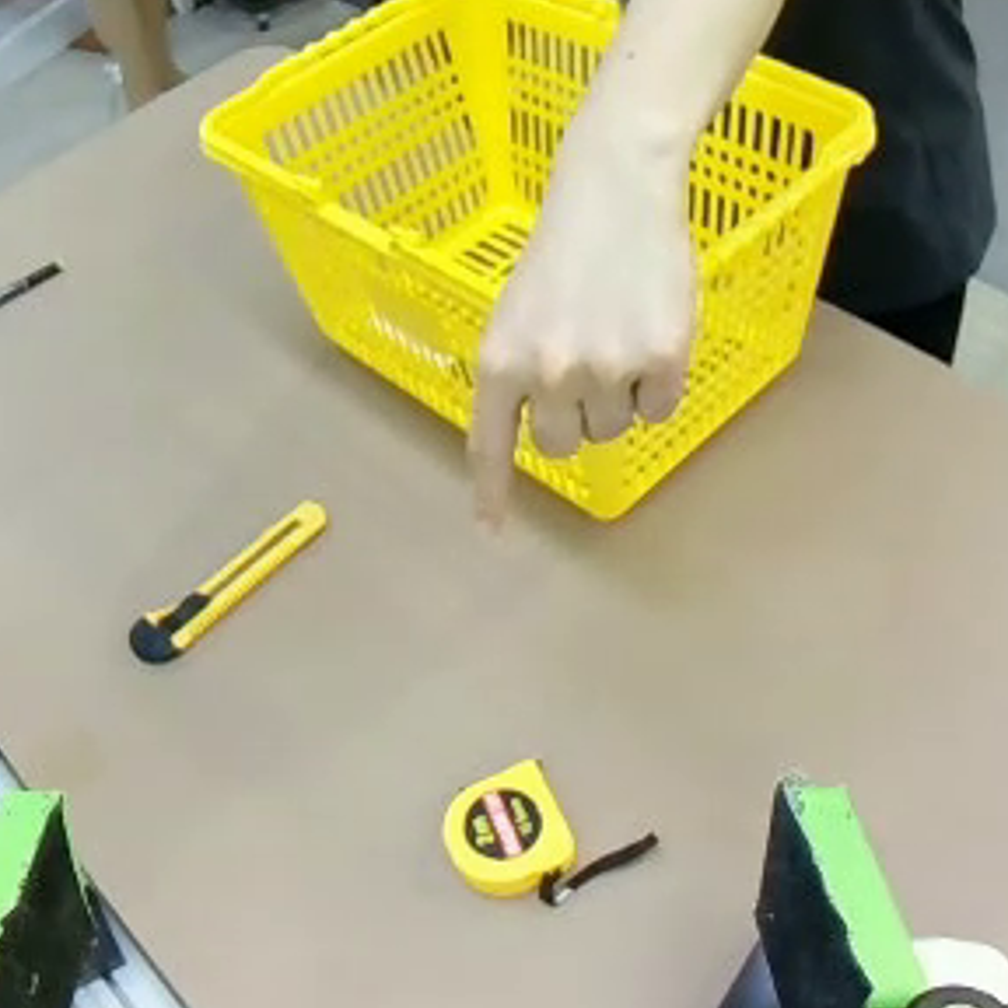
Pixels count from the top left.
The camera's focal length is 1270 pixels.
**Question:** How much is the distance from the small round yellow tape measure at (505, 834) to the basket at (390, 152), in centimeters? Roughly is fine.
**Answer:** 49 centimeters

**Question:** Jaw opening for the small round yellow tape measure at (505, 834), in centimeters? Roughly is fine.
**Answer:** 6 centimeters

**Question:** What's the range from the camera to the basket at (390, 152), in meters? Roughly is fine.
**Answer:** 0.88 meters

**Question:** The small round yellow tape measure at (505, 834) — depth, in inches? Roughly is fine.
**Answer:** 24 inches

